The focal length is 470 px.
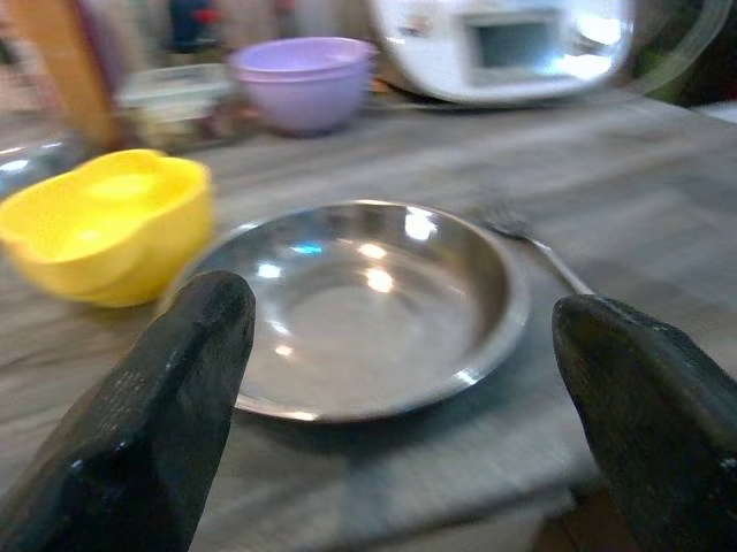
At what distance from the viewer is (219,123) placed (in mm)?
476

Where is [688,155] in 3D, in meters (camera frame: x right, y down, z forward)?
(0.272, -0.101, 0.409)

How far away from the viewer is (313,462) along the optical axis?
0.177 metres

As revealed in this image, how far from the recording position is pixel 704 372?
0.067 metres

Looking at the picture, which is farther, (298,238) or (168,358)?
(298,238)

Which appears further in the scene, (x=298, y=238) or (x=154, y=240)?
(x=298, y=238)

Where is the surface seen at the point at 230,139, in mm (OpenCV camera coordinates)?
(-151, -139, 491)

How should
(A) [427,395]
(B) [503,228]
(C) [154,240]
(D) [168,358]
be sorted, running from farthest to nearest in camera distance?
(B) [503,228] > (C) [154,240] > (A) [427,395] > (D) [168,358]

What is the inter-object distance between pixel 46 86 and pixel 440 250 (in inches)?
15.32

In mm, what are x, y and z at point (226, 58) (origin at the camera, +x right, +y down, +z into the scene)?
(-173, -249, 545)

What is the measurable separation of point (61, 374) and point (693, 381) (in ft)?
0.815

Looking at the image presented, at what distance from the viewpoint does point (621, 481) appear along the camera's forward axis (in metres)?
0.077

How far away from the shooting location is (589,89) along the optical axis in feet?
1.726

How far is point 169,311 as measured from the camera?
81 millimetres

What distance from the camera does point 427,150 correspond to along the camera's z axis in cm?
44.4

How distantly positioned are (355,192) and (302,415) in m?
0.244

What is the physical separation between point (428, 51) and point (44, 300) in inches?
16.73

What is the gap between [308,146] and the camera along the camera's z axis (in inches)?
18.23

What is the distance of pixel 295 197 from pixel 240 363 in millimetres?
288

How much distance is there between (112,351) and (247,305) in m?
0.170

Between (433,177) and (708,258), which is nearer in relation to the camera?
(708,258)

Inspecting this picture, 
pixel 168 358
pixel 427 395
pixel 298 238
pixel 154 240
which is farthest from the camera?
pixel 298 238

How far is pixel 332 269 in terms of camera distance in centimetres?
25.7
